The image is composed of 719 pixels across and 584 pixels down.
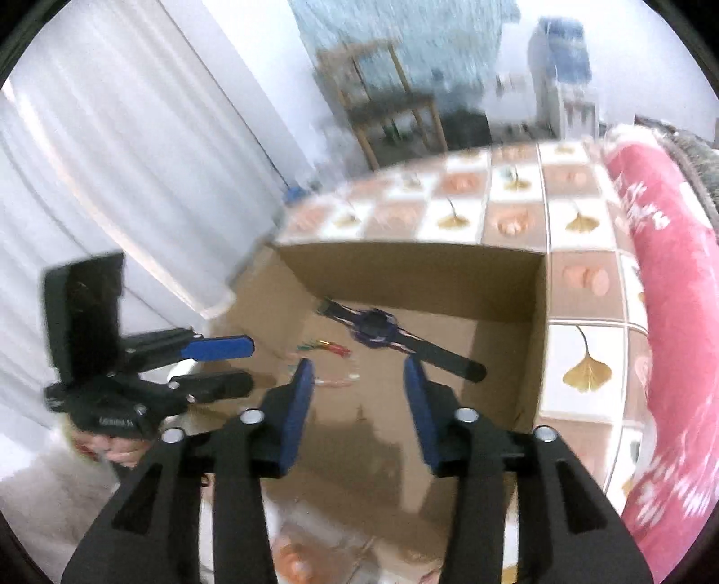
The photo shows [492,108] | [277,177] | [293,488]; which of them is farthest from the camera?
[277,177]

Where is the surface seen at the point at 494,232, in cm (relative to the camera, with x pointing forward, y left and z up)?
(33.9, -18.9, 8.9)

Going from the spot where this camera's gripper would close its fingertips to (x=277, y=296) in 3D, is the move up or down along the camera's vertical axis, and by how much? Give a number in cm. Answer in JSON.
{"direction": "up", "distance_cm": 3.8}

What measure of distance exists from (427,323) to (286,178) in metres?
1.73

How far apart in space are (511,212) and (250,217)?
150.5 centimetres

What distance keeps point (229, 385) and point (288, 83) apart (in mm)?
1765

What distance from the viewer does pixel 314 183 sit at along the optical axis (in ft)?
4.83

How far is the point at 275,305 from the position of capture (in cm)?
34.1

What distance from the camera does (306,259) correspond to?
328 millimetres

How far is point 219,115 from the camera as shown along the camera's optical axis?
1.19 meters

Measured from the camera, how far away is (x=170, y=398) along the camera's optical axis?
0.418ft

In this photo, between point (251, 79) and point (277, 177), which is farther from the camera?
point (277, 177)

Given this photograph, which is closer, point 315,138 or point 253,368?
point 253,368

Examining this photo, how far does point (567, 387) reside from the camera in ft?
0.63

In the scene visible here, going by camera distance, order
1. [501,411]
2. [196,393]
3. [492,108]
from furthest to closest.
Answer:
[492,108] → [501,411] → [196,393]

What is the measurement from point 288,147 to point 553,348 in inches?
66.67

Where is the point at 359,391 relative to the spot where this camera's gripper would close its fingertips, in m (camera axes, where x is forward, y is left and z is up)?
(0.162, -0.003, -0.067)

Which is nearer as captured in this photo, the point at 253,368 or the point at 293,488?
the point at 293,488

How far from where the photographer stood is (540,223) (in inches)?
12.00

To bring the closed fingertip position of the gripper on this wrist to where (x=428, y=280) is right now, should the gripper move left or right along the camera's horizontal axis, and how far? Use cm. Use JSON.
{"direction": "right", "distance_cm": 7.0}

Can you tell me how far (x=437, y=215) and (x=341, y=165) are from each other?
1.24 metres

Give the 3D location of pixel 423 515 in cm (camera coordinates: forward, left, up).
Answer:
(19.0, -6.2, -20.1)

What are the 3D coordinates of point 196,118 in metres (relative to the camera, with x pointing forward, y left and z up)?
(1.076, 0.864, 0.970)

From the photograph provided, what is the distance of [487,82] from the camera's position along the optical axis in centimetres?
111.4

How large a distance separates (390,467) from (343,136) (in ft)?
5.77

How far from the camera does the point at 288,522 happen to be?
0.23 meters

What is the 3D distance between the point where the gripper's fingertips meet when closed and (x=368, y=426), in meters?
0.17
